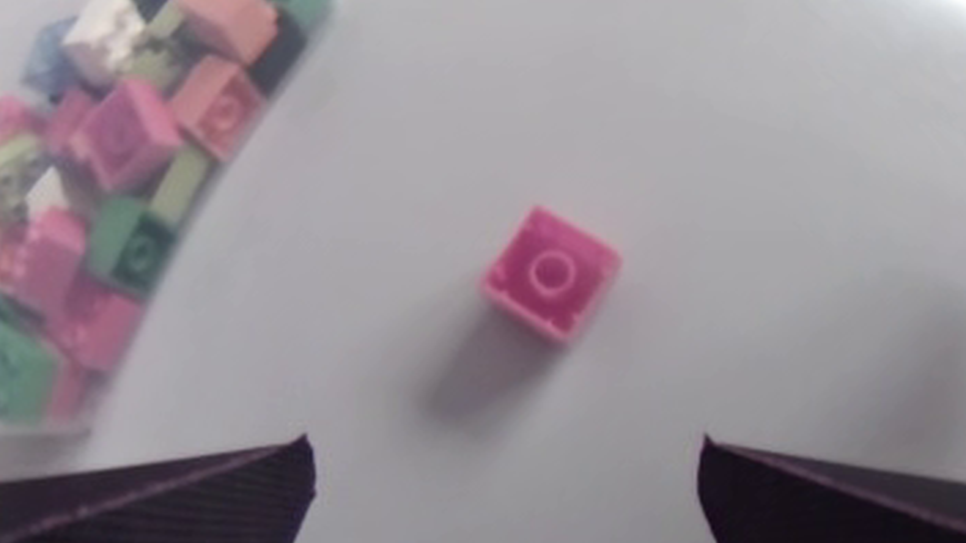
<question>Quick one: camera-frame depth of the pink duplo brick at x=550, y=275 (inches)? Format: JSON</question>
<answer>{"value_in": 7.2}</answer>
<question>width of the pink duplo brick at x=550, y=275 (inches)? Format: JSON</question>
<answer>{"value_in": 1.3}</answer>
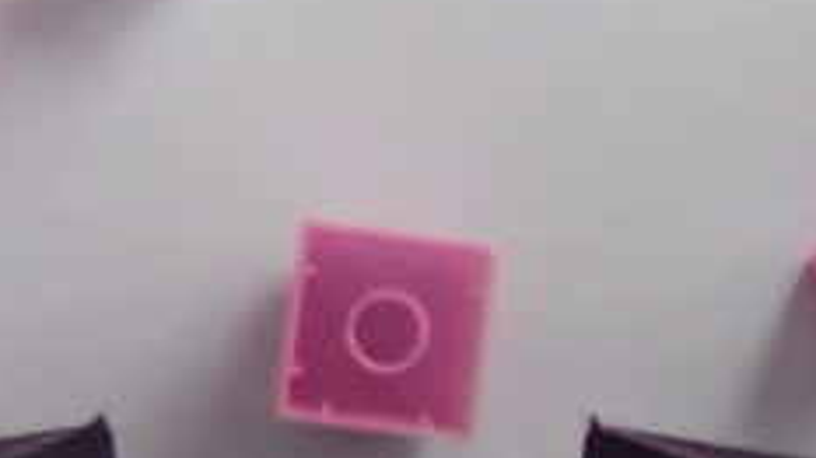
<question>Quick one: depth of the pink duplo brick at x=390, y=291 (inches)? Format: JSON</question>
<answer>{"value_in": 5.1}</answer>
